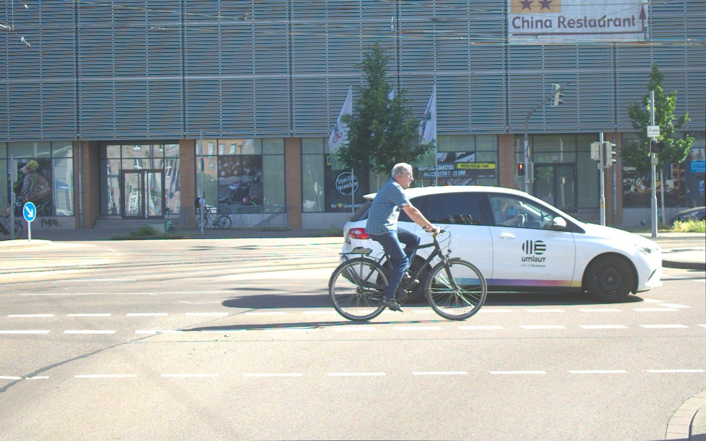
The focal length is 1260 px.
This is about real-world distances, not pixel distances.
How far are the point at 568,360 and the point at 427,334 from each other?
2.10 m

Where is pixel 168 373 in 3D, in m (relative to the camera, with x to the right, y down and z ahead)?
(-1.52, 1.31, 10.52)

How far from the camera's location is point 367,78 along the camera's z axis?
2469 inches

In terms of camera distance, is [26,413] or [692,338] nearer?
[26,413]

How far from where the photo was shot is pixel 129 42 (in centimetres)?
6320

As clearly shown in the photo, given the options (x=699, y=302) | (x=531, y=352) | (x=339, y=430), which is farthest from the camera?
(x=699, y=302)

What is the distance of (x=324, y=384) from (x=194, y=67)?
54213 millimetres

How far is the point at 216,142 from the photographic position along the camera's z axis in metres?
63.7

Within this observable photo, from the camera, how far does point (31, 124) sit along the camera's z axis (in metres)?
63.4

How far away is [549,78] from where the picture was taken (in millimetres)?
62405

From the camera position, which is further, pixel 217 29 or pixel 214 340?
pixel 217 29

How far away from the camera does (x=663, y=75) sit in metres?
54.5

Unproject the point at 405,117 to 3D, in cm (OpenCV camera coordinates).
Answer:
(237, -424, 5414)

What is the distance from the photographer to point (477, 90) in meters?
62.5

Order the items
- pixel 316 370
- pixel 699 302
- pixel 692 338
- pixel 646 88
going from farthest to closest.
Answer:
pixel 646 88
pixel 699 302
pixel 692 338
pixel 316 370

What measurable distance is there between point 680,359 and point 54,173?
55.5 meters

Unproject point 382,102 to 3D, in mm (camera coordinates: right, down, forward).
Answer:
(1357, -4789, 53386)

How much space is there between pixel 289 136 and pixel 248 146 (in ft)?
7.09

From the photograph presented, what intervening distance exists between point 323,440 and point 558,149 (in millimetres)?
58562

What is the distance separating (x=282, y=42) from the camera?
6290cm

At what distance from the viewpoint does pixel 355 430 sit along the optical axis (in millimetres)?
8167

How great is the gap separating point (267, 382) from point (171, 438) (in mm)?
2339

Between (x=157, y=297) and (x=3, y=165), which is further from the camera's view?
(x=3, y=165)
